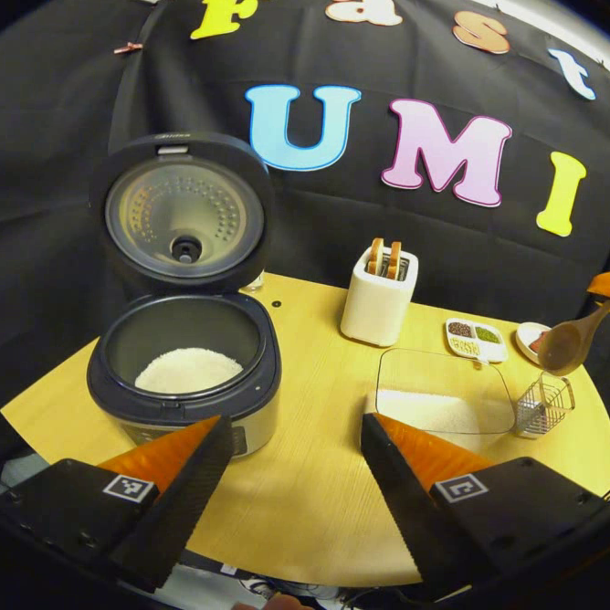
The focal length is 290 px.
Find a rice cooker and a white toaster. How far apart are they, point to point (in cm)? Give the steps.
Rice cooker: pixel (184, 381), depth ≈ 36.5 cm
White toaster: pixel (380, 294), depth ≈ 51.4 cm
Difference in the image plane ≈ 33.5 cm
Depth difference = 51.4 - 36.5 = 14.9 cm
Distance = sqrt(difference in the image plane^2 + depth difference^2) = sqrt(33.5^2 + 14.9^2) = 36.7 cm
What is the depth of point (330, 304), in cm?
71.8
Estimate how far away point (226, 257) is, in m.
0.386
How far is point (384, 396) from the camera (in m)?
0.422
